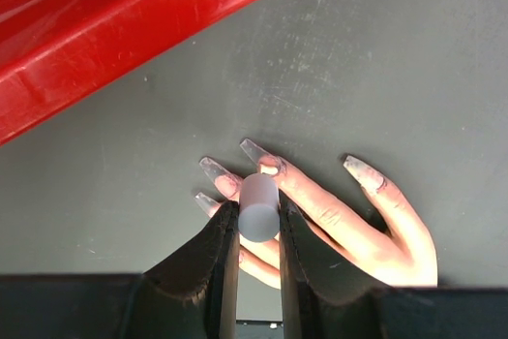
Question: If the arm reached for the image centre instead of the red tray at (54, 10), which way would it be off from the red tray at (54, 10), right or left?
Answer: right

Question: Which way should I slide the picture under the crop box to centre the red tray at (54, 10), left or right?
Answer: right

